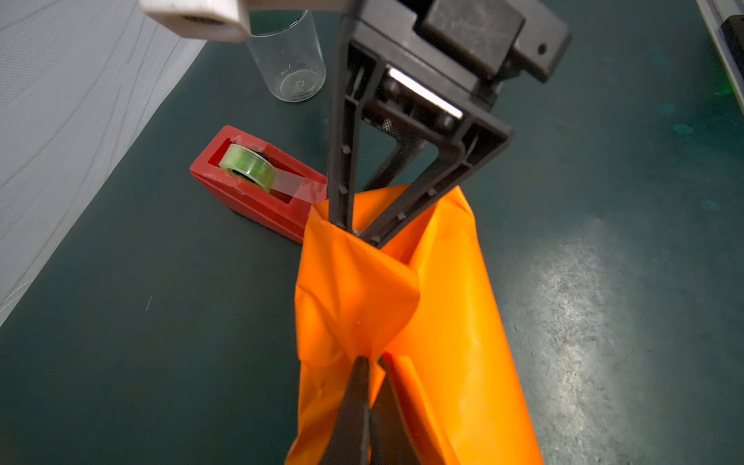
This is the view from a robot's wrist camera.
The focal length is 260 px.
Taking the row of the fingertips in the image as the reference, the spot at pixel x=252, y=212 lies above it.
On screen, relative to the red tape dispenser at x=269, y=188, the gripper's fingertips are lower.
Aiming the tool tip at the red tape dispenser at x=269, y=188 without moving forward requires 8.5 cm to the left and 1.1 cm up.
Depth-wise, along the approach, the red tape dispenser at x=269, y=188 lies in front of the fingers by 16.0 cm.
